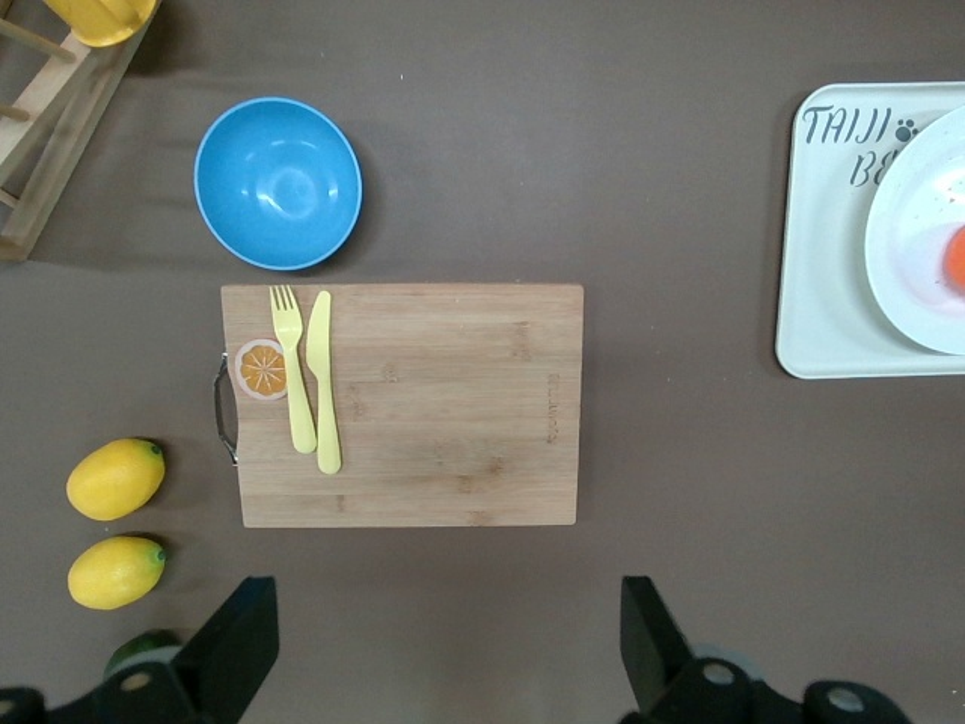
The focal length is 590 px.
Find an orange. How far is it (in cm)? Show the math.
Location: (260, 361)
Endpoints: (260, 340), (260, 398)
Size in pixels = 398 - 340 = 58 px
Real size ≈ 5.5 cm
Distance = focal length * real size / size in pixels = 590 * 5.5 / 58 = 55.9 cm
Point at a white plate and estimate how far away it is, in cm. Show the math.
Location: (915, 211)
Endpoints: (915, 141), (915, 340)
Size in pixels = 340 - 141 = 199 px
Real size ≈ 18.3 cm
Distance = focal length * real size / size in pixels = 590 * 18.3 / 199 = 54.3 cm
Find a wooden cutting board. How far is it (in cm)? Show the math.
Location: (457, 376)
Endpoints: (236, 406), (579, 403)
Size in pixels = sqrt((579 - 236)^2 + (406 - 403)^2) = 343 px
Real size ≈ 32.2 cm
Distance = focal length * real size / size in pixels = 590 * 32.2 / 343 = 55.4 cm
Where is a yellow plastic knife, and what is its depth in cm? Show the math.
Location: (320, 325)
Endpoints: (316, 296), (328, 472)
Size in pixels = sqrt((328 - 316)^2 + (472 - 296)^2) = 176 px
Real size ≈ 16.8 cm
Distance = focal length * real size / size in pixels = 590 * 16.8 / 176 = 56.3 cm
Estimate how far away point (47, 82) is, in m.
0.444
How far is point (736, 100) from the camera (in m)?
0.516
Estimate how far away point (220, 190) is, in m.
0.486
